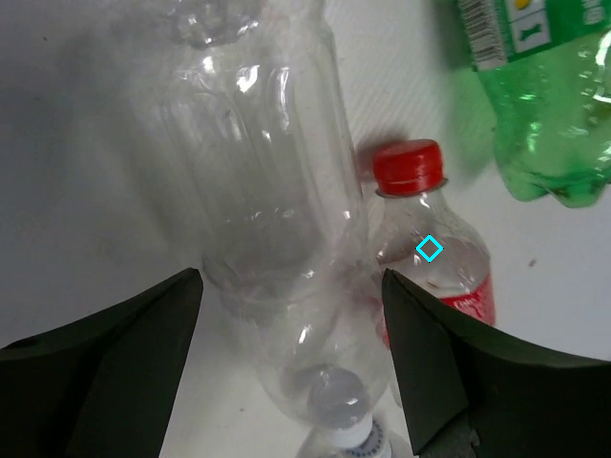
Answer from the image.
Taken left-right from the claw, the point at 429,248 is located 2.4 in to the right.
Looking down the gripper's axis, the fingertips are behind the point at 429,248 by 0.8 in.
